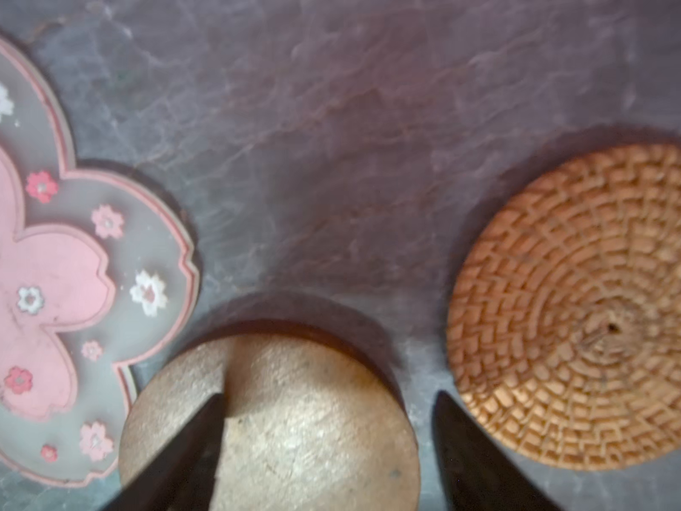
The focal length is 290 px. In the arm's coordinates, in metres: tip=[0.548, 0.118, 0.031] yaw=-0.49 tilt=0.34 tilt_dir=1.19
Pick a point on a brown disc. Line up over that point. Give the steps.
Brown disc: at (592, 334)
Going straight down, the gripper lands at: (325, 413)
Gap right in the picture ~ 0.090 m
Gap up in the picture ~ 0.024 m
Picture right, in the arm's axes = (cos(yaw), sin(yaw)) = (cos(-0.49), sin(-0.49)) = (0.882, -0.471)
Picture up, in the arm's axes = (-sin(yaw), cos(yaw)) = (0.471, 0.882)
Move = gap right * picture right + gap up * picture up = 0.090 * (0.882, -0.471) + 0.024 * (0.471, 0.882) = (0.091, -0.021) m
Target = tip + move = (0.548, 0.118) + (0.091, -0.021) = (0.639, 0.097) m
Length of the move = sqrt(0.091**2 + (-0.021)**2) = 0.093 m
Lined up before the move (within 0.02 m)? 0.093 >= 0.02, so no
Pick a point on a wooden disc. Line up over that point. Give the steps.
Wooden disc: at (319, 448)
Going straight down, the gripper lands at: (325, 413)
Gap right in the picture ~ -0.002 m
Gap up in the picture ~ -0.013 m
Picture right, in the arm's axes = (cos(yaw), sin(yaw)) = (cos(-0.49), sin(-0.49)) = (0.882, -0.471)
Picture up, in the arm's axes = (-sin(yaw), cos(yaw)) = (0.471, 0.882)
Move = gap right * picture right + gap up * picture up = -0.002 * (0.882, -0.471) + (-0.013) * (0.471, 0.882) = (-0.008, -0.011) m
Target = tip + move = (0.548, 0.118) + (-0.008, -0.011) = (0.540, 0.107) m
Length of the move = sqrt((-0.008)**2 + (-0.011)**2) = 0.014 m
Lined up before the move (within 0.02 m)? 0.014 < 0.02, so yes
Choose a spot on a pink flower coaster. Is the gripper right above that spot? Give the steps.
Pink flower coaster: at (61, 275)
Going straight down, the gripper lands at: (325, 413)
Gap right in the picture ~ -0.095 m
Gap up in the picture ~ 0.040 m
Picture right, in the arm's axes = (cos(yaw), sin(yaw)) = (cos(-0.49), sin(-0.49)) = (0.882, -0.471)
Picture up, in the arm's axes = (-sin(yaw), cos(yaw)) = (0.471, 0.882)
Move = gap right * picture right + gap up * picture up = -0.095 * (0.882, -0.471) + 0.040 * (0.471, 0.882) = (-0.065, 0.080) m
Target = tip + move = (0.548, 0.118) + (-0.065, 0.080) = (0.483, 0.198) m
Length of the move = sqrt((-0.065)**2 + 0.080**2) = 0.103 m
Lined up (within 0.02 m)? 0.103 >= 0.02, so no
